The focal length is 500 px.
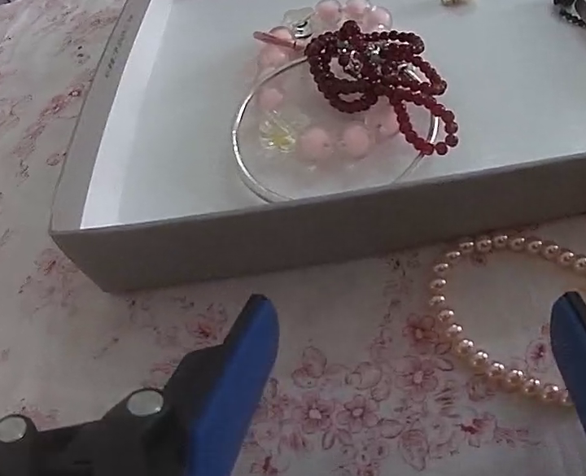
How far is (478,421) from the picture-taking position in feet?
0.39

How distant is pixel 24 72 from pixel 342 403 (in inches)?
10.22

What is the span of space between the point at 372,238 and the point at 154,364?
76 mm

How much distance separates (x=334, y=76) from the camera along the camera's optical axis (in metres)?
0.18

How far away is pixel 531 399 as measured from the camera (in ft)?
0.38

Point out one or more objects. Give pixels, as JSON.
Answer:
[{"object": "pink pearl bracelet", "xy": [533, 316]}, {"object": "clear bangle", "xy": [256, 170]}]

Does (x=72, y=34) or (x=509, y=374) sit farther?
(x=72, y=34)

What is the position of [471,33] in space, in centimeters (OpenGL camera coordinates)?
(7.7, 9.1, -19.8)

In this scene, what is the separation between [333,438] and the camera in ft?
0.41

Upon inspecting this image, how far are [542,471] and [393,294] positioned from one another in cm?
6.6

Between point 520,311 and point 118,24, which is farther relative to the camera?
point 118,24

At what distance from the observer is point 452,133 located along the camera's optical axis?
0.493 ft

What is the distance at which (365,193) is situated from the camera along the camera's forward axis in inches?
4.73

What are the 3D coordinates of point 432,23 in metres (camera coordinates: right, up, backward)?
(0.061, 0.098, -0.206)

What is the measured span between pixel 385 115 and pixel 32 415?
0.522ft

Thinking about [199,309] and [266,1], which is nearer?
[199,309]

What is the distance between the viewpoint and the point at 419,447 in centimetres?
11.8

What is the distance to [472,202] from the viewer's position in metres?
0.13
